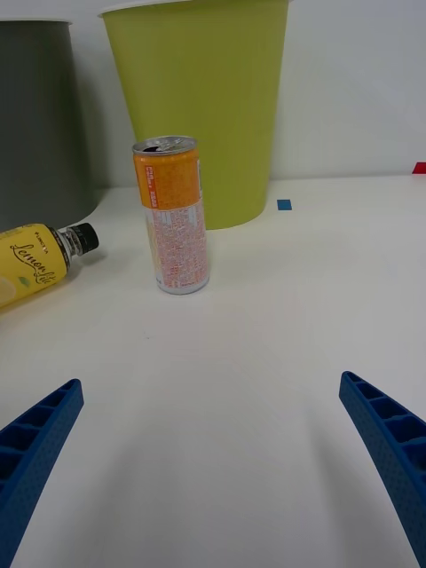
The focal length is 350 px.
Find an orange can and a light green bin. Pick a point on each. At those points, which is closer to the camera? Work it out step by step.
Orange can: pixel (174, 216), depth ≈ 28.3 cm
Light green bin: pixel (206, 98), depth ≈ 34.5 cm
Compare the depths: 28.3 < 34.5
Closer: orange can
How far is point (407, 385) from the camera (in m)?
0.23
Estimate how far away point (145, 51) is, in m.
0.33
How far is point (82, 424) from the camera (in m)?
0.22
